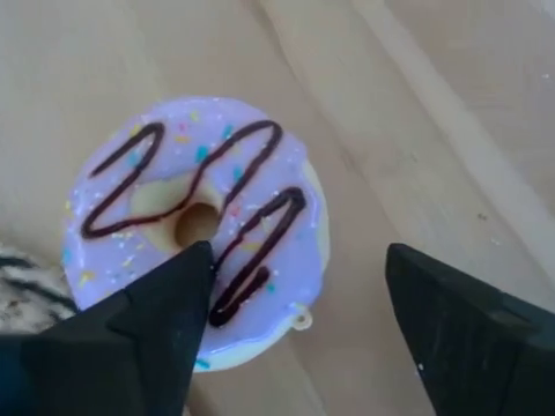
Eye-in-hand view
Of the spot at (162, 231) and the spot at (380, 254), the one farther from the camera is the spot at (380, 254).
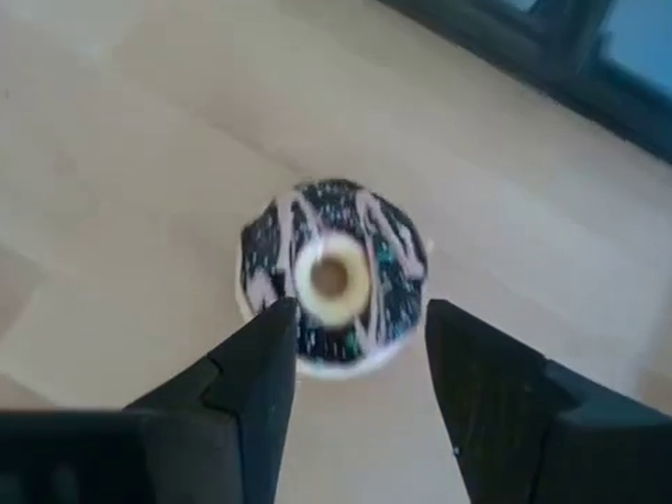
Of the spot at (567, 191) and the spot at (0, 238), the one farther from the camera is the spot at (567, 191).
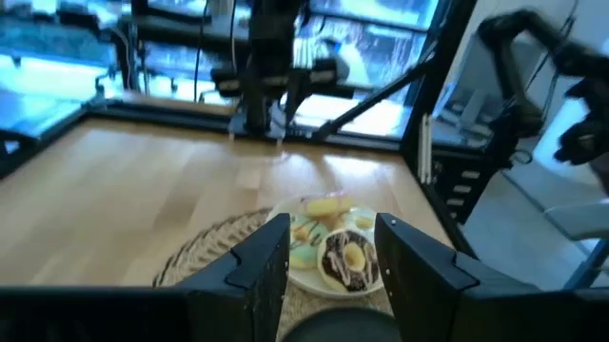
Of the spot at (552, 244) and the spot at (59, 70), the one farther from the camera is the spot at (59, 70).
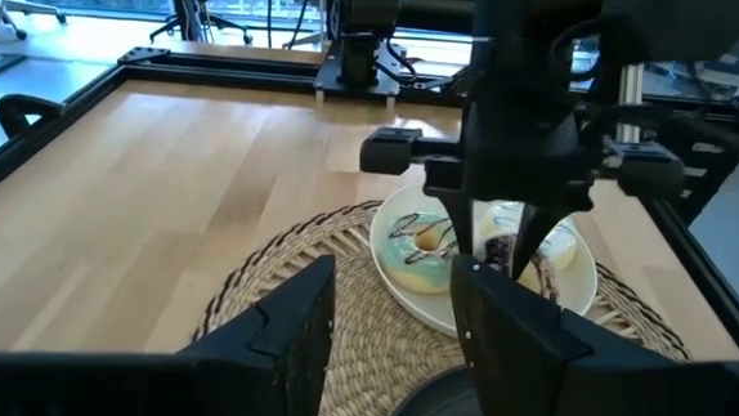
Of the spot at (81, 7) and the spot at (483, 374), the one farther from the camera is the spot at (81, 7).
